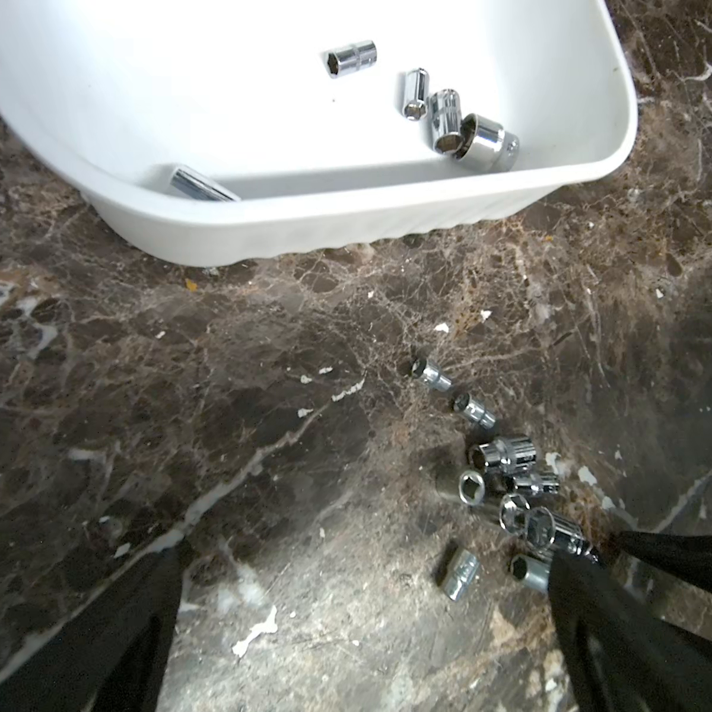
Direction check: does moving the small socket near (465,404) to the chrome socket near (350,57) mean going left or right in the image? left
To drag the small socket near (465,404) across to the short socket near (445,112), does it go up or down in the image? up
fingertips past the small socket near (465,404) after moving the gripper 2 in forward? no
